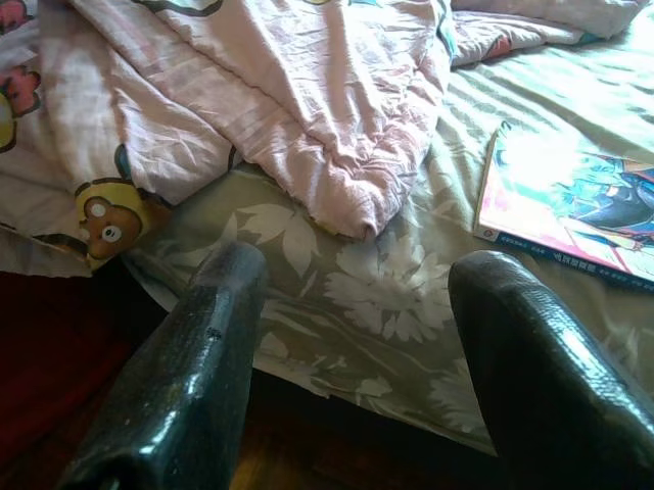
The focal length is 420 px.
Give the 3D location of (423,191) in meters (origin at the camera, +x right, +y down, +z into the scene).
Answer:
(0.084, -0.050, 0.364)

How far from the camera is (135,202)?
0.33 metres

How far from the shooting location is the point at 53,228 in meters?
0.36

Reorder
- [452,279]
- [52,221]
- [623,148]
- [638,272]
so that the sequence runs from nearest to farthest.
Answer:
[452,279] < [638,272] < [52,221] < [623,148]

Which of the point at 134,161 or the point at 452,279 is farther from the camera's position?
the point at 134,161

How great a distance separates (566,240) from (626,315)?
0.230ft

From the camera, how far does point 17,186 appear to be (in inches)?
13.65

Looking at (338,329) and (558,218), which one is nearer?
(558,218)

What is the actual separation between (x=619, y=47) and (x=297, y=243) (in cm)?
63.3

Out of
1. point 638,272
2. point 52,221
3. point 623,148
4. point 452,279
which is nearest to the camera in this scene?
point 452,279

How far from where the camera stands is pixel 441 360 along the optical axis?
363 millimetres

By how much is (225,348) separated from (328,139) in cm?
30.4

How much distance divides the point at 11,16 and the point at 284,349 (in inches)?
17.14

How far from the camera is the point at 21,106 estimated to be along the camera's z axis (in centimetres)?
34.0

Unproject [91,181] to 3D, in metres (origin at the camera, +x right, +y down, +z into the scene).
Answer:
(-0.186, -0.053, 0.320)

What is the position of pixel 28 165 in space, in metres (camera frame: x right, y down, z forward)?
(-0.251, -0.069, 0.340)

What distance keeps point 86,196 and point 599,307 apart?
0.41 m

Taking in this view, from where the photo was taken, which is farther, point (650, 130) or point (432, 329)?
point (650, 130)

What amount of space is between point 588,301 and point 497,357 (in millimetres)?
290

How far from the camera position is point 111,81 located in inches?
13.85

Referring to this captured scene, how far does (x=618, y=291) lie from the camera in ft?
1.03

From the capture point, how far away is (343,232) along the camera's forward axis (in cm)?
32.2

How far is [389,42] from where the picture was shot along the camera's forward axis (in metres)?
0.44
